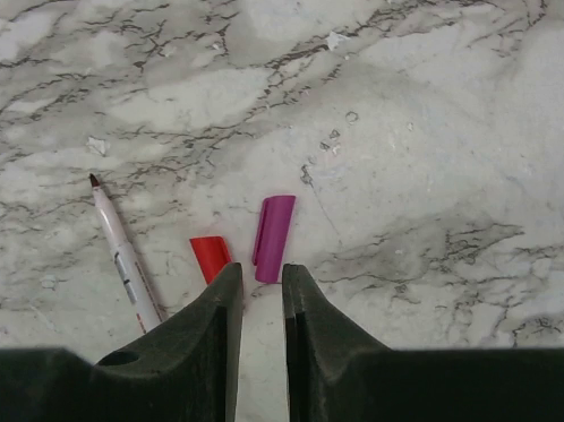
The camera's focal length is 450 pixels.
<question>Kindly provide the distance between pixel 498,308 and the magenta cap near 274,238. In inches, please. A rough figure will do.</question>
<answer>5 inches</answer>
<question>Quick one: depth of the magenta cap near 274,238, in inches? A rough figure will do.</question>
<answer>8 inches</answer>
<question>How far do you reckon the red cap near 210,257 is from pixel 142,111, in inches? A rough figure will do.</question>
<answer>3 inches</answer>
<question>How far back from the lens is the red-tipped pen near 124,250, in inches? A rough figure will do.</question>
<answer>8 inches</answer>
